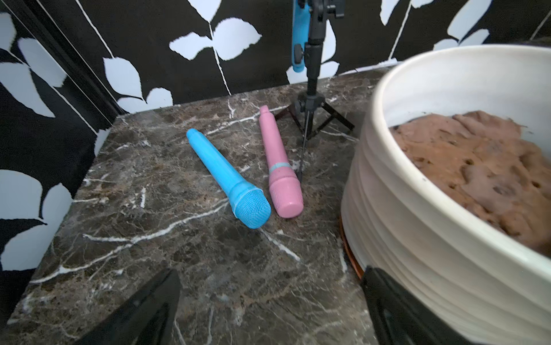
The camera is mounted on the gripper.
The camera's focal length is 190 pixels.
Please estimate the fingertips' distance from the blue toy microphone located at column 251, row 209.
15.8 centimeters.
How far in front of the end effector tip, along its axis, is the pink microphone located at column 285, row 192?
15.1 centimeters.
What translation, sideways and vertical only, points the jaws at the lumpy brown soil?
18.6 centimeters to the right / 1.9 centimeters up.
You're looking through the wrist camera. How would you move to aim straight at the cream ribbed ceramic pot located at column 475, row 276?
10.1 centimeters to the right / 0.0 centimeters up.
Along the approach vector, what's the offset from the TCP to the lumpy brown soil?
10.4 centimeters.
Left or right: which way must the jaws travel to line up with the pink microphone located at column 285, row 192?
Right.
Say the depth of the cream ribbed ceramic pot.
9.5 centimeters.
